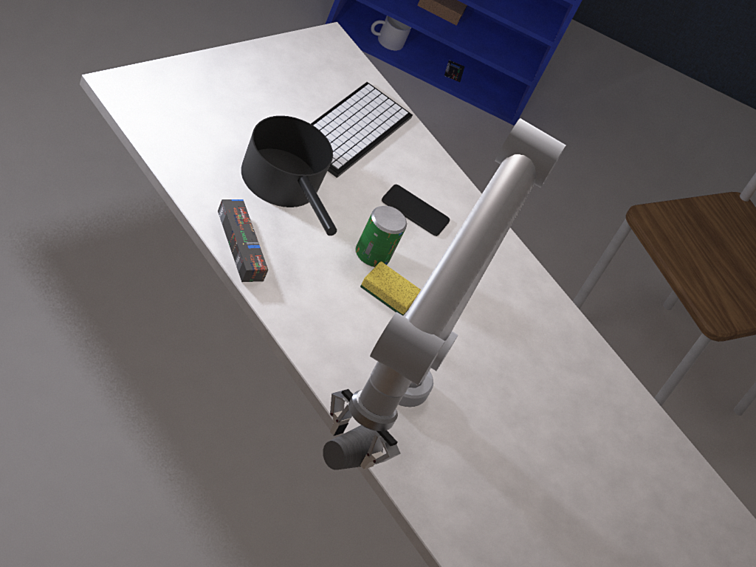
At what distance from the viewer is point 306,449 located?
12.515ft

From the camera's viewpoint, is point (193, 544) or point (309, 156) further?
point (193, 544)

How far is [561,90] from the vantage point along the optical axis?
5103 millimetres

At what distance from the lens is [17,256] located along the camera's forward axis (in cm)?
391.3

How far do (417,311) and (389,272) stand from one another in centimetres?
78.5

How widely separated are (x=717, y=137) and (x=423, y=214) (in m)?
2.17

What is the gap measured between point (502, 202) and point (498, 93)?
2558mm

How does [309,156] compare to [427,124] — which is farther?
[427,124]

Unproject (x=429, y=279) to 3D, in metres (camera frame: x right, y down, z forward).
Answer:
(0.077, -0.006, 2.406)

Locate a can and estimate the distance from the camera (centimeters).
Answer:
(381, 235), 312.0 centimeters

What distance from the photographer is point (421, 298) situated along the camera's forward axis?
2.38m

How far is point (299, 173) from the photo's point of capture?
3.29 m

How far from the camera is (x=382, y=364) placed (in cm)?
237.0

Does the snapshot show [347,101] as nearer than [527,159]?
No

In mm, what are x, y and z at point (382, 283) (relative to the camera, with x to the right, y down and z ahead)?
(9, -1, 3126)

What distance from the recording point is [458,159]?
4708mm

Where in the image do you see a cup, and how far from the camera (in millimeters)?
(348, 449), 2442 millimeters

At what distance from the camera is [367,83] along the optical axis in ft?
11.62

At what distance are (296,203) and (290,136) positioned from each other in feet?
0.53
